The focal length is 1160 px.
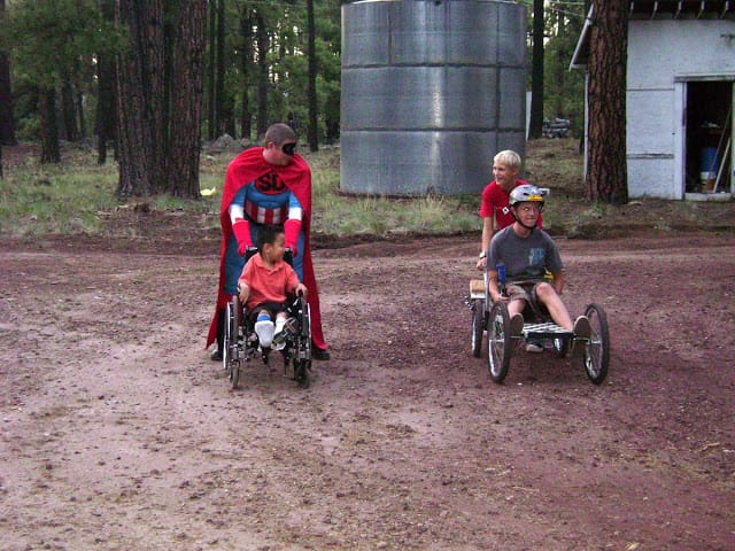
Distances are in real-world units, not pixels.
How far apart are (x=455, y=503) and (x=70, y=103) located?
5340 centimetres

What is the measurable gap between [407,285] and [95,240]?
6709 millimetres

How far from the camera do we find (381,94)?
22.2 m

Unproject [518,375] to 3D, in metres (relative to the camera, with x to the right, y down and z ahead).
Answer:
(1.09, 0.72, 8.31)

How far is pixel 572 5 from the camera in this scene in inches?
2125

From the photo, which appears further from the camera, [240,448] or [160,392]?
[160,392]

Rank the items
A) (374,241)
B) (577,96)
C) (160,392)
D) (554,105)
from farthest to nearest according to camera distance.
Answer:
1. (554,105)
2. (577,96)
3. (374,241)
4. (160,392)

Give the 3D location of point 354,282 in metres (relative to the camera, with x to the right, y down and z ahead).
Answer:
(-0.14, 0.08, 12.39)

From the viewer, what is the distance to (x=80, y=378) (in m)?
8.33

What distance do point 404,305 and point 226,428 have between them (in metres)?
4.17

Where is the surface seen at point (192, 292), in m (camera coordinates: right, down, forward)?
(-1.82, 0.17, 11.99)

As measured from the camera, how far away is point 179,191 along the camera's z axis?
73.1ft

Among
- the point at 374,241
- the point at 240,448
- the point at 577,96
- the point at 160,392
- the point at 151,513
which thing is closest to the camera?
the point at 151,513

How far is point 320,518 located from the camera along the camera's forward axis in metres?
5.55

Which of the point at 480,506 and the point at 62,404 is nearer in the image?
the point at 480,506

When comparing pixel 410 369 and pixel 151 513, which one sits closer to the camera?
pixel 151 513

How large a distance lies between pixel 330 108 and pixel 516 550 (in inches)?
2354

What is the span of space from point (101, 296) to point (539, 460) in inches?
253

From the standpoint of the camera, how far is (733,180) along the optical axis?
21.5 metres

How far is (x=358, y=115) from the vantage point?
22.6 meters

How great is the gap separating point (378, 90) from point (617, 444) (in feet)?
52.9

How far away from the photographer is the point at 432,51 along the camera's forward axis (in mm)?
21828

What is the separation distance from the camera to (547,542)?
530 cm
